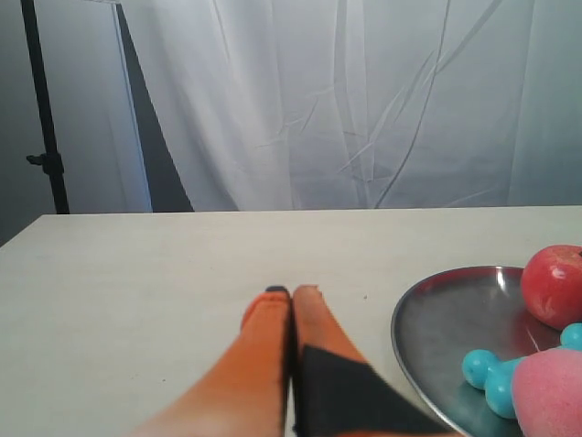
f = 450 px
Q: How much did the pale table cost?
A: Can't tell from the photo.
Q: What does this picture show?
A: Orange and black gripper fingers reach over a pale tabletop beside a round dark pan or plate holding red, pink and turquoise objects, with a whitish sheet hanging behind.
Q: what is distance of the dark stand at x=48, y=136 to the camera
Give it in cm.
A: Approximately 102.3 cm
